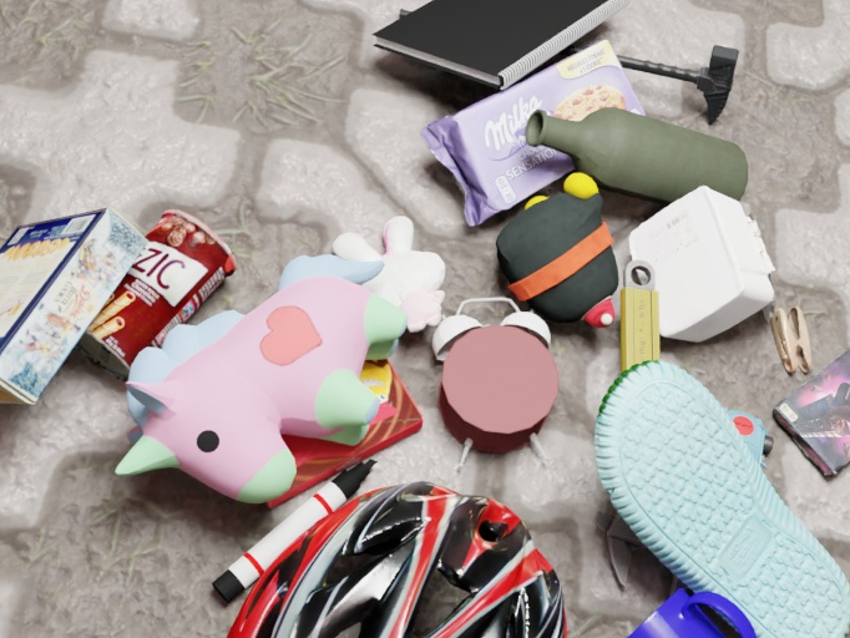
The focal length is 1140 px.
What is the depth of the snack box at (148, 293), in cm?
88.1
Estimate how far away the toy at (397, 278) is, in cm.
94.3
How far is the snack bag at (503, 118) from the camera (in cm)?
101.9
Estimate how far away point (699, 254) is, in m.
0.940
